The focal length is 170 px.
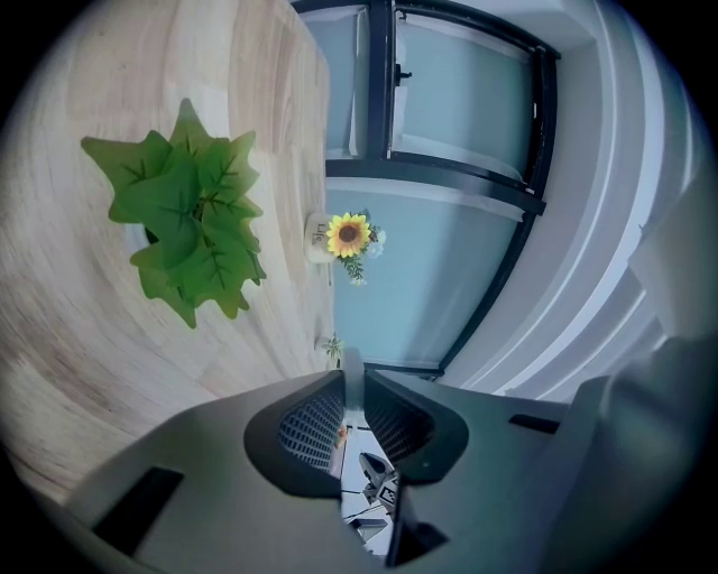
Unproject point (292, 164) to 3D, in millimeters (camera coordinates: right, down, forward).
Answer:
(-112, -219, 254)

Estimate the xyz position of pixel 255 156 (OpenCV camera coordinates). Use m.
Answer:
(-0.125, -0.164, 0.163)

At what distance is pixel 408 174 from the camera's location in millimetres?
614

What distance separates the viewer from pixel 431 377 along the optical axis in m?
1.583

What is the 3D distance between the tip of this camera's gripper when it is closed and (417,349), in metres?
1.525

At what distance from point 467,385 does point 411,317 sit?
792 millimetres

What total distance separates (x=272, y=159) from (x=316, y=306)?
0.403 metres

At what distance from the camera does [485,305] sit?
100.4cm

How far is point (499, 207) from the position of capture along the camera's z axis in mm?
683

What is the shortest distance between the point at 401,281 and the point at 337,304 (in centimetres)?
48.1

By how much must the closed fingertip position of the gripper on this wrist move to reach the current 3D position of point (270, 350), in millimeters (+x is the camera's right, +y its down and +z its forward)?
(-153, 57, 156)

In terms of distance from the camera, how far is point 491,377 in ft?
3.365

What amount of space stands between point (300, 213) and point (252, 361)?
0.286 m

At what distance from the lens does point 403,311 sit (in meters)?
1.186

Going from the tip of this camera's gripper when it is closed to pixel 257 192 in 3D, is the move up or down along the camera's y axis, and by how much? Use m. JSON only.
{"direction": "up", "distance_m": 0.178}

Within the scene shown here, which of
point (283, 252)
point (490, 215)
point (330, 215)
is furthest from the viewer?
point (490, 215)

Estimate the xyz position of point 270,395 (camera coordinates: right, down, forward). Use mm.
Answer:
(-40, 52, 69)

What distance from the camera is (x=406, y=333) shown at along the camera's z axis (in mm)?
1323

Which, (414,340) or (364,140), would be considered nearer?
(364,140)

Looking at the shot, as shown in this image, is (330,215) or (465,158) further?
(465,158)

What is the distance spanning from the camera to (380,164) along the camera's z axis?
0.605 metres

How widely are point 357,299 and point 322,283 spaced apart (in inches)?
25.26

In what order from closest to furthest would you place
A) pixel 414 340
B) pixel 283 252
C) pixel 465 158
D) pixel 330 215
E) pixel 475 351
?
pixel 283 252 → pixel 330 215 → pixel 465 158 → pixel 475 351 → pixel 414 340

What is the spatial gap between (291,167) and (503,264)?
1190mm

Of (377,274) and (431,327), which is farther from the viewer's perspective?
(431,327)

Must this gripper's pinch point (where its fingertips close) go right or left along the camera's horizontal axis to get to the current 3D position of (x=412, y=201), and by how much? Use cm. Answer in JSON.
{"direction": "right", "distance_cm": 27.7}

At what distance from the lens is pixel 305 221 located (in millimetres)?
358
